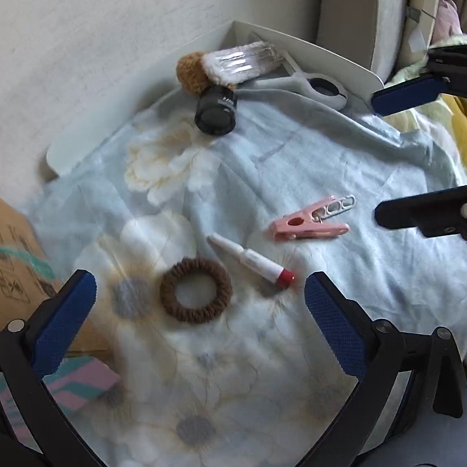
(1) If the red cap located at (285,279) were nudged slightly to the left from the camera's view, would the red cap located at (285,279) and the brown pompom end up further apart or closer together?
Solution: Closer together.
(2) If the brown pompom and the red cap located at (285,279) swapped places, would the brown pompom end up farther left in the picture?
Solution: No.
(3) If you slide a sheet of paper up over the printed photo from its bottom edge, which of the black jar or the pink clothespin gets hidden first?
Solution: The pink clothespin.
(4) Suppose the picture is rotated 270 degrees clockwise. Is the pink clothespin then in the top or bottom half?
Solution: Top.
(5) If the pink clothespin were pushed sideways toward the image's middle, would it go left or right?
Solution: Left.
